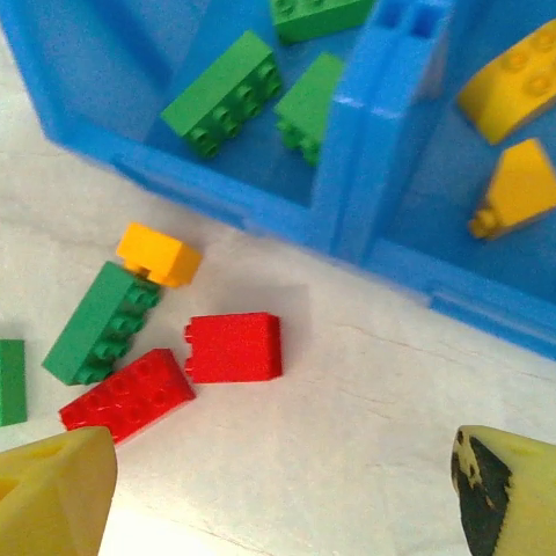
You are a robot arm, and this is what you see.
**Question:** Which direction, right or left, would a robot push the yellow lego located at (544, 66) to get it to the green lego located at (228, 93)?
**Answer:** left

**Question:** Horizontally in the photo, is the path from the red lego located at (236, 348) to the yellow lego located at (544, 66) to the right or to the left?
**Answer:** right

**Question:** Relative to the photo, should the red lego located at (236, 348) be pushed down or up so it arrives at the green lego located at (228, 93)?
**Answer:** up

